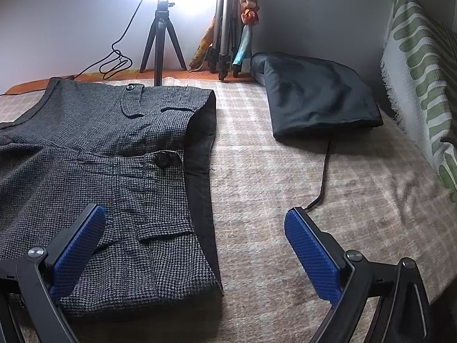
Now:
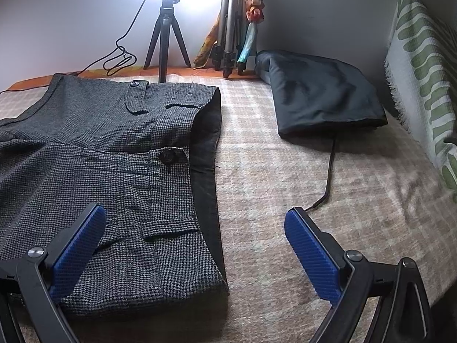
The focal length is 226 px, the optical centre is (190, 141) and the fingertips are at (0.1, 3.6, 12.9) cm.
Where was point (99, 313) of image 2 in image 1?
[95, 314]
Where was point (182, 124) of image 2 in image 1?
[176, 127]
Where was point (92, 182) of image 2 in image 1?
[89, 185]
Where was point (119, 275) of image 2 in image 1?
[115, 277]
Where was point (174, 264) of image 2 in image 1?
[169, 265]
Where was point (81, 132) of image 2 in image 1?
[77, 135]
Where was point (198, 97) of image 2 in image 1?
[193, 100]
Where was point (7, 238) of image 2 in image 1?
[5, 241]
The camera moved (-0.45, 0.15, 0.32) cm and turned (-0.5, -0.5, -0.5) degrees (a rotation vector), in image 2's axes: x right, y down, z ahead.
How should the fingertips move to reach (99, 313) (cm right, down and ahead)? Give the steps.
In image 1: (95, 314)
Lens distortion: too large to triangulate
Depth by eye: about 13.5 cm
Right of the camera: about -7.5 cm
Down from the camera: about 14.2 cm
From the fingertips = (right, down, depth) - fingertips = (-7.5, 14.2, 13.5) - (0.1, 3.6, 12.9) = (-7.6, 10.6, 0.6) cm
Would closing now pinch that exact spot? no
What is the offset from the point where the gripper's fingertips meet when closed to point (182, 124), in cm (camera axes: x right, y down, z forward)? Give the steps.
In image 1: (176, 127)
Lens distortion: small
Without the rotation = (176, 127) rotated by (0.5, 0.5, 0.5) degrees = (178, 125)
Disparity in x = 178 - 182 = -4 px, too small to triangulate
Depth by eye: about 30.1 cm
Right of the camera = (x - centre x) * depth / focal length = (182 - 190) * 30.1 / 226 = -1.1 cm
Down from the camera = (y - centre y) * depth / focal length = (124 - 141) * 30.1 / 226 = -2.3 cm
From the fingertips = (right, down, depth) - fingertips = (-1.1, -2.3, 30.1) - (0.1, 3.6, 12.9) = (-1.2, -5.9, 17.2) cm
Would closing now pinch that exact spot? no
